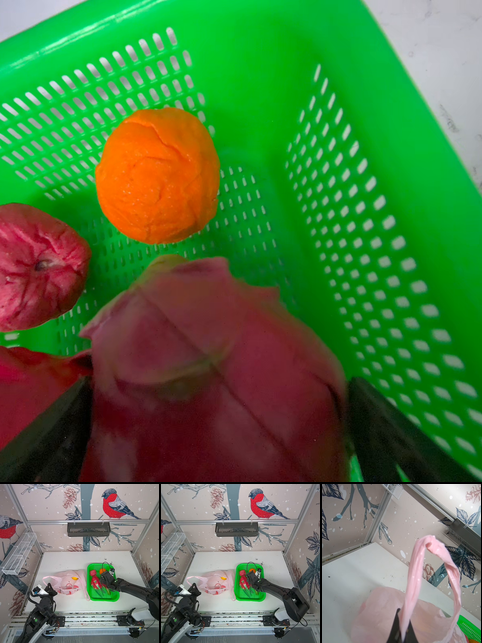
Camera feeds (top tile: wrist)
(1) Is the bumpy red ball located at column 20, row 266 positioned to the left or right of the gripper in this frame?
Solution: left
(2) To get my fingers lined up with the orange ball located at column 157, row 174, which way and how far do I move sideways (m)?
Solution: 0.031 left
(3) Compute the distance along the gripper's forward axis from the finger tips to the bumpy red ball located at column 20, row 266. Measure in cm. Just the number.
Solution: 6.2
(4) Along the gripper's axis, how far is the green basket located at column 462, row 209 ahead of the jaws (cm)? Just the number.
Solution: 1.1
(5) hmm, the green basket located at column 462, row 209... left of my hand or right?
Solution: right
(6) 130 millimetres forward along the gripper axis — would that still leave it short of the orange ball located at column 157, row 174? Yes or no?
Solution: no
